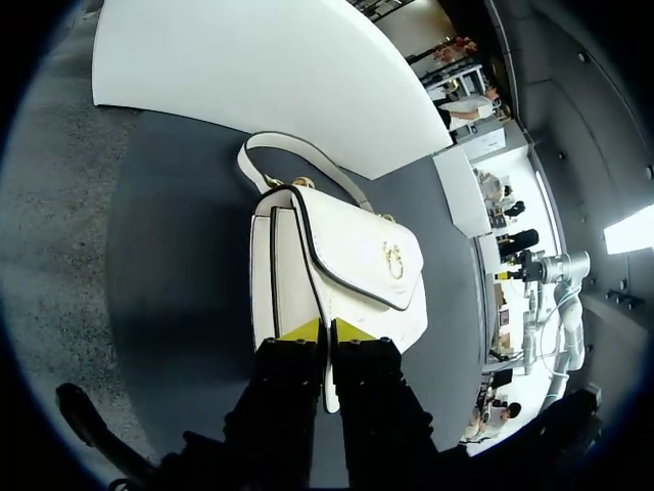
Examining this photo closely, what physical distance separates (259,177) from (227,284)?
9.4cm

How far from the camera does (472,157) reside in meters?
3.906

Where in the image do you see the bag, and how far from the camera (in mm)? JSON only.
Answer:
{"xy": [337, 256], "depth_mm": 118}

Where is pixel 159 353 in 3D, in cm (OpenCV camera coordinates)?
(-11.2, 7.3, 9.9)

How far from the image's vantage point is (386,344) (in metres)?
0.084

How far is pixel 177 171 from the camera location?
0.136 metres

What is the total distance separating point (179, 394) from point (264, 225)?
143 mm

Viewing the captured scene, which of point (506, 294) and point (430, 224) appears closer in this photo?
point (430, 224)

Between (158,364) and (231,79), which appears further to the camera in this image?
(231,79)

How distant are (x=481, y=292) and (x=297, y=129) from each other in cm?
136.0

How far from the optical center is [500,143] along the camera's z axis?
334.1 centimetres

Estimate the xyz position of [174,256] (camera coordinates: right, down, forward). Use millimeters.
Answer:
(-108, 9, 126)

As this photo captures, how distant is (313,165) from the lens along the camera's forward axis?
246 mm

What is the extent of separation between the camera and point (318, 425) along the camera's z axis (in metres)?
0.162

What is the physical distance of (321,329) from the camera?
4.04 inches

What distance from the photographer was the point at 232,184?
171 mm

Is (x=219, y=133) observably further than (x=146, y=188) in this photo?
Yes

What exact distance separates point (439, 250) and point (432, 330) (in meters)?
0.228
